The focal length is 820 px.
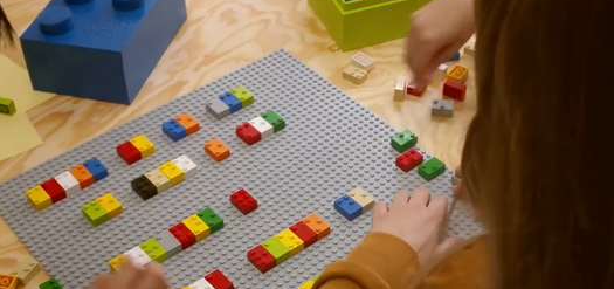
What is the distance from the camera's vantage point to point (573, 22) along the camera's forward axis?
415 millimetres

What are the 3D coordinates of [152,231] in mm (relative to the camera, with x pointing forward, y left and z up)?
(950, 178, -100)

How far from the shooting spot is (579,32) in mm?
416

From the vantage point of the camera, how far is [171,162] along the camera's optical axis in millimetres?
1026

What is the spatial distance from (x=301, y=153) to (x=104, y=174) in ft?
0.81

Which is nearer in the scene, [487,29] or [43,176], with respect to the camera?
[487,29]

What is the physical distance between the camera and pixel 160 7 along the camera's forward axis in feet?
3.88

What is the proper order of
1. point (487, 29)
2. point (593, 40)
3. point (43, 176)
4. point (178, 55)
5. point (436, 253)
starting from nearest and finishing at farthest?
point (593, 40)
point (487, 29)
point (436, 253)
point (43, 176)
point (178, 55)

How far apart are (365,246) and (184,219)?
224mm

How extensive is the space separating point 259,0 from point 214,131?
0.31 meters

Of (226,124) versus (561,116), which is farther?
(226,124)

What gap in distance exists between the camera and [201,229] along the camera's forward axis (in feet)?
3.06

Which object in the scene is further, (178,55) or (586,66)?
(178,55)

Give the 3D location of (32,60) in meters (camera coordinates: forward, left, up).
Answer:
(1.12, 0.37, 0.11)

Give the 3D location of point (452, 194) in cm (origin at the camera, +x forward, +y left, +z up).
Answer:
(98, -18, -6)

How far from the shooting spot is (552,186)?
0.47 meters

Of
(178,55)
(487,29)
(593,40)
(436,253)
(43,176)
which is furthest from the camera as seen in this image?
(178,55)

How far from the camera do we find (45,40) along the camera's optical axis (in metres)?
1.10

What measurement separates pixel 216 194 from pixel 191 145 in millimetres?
101

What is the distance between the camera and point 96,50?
1.08 meters

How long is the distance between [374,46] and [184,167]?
1.21ft

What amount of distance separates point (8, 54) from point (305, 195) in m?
0.53

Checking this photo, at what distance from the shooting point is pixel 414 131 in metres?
1.08
